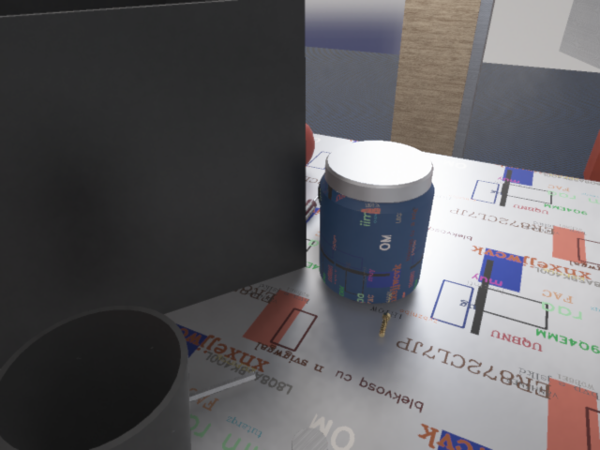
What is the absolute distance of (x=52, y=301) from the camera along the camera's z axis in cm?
30.4

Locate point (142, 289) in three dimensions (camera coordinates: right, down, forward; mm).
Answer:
(-118, 48, 333)

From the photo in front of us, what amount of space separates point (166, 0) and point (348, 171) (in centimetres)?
43.7

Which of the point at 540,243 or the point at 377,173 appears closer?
the point at 377,173

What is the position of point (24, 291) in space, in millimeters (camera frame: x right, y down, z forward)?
(-181, 44, 292)

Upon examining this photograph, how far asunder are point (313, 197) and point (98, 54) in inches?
11.79

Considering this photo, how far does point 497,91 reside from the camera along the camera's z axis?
11.376ft

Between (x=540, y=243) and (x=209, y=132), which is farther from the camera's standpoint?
(x=540, y=243)

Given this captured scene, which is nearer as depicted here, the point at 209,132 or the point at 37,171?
the point at 37,171

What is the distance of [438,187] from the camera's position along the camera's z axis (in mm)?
525

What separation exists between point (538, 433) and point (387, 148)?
0.713 feet

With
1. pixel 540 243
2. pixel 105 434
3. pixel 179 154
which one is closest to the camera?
pixel 105 434

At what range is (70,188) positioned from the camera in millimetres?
274

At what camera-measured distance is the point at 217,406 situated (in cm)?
28.4

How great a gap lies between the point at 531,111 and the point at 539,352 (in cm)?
323.0

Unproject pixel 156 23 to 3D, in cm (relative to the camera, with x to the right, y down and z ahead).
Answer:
(-8.2, -11.4, 25.1)

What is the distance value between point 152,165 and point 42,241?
0.274ft

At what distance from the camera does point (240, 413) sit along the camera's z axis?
0.28 m

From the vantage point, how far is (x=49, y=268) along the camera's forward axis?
0.29m

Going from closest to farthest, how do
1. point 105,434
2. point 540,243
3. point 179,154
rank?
point 105,434 → point 179,154 → point 540,243

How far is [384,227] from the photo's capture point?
0.31m

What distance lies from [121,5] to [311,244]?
417 millimetres

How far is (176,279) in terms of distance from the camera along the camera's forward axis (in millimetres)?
343
